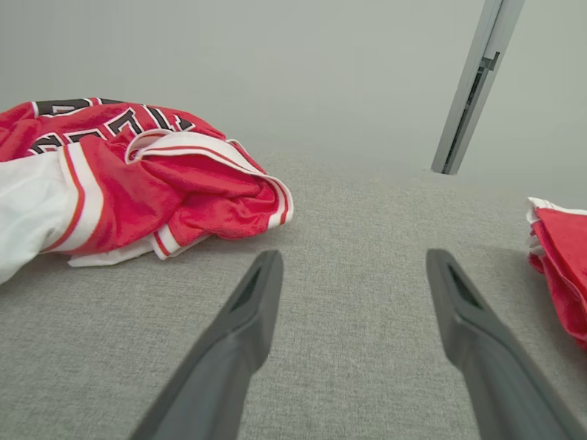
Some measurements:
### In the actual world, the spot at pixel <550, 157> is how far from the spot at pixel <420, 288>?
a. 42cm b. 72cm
b

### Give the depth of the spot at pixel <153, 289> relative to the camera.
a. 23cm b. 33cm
a

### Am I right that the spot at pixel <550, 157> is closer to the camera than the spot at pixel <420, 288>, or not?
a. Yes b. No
b

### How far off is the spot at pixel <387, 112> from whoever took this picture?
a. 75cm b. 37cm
a

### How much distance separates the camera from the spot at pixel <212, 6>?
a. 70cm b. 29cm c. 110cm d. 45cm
a

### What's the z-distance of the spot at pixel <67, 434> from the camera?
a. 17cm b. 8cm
a

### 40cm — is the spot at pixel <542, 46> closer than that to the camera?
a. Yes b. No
b

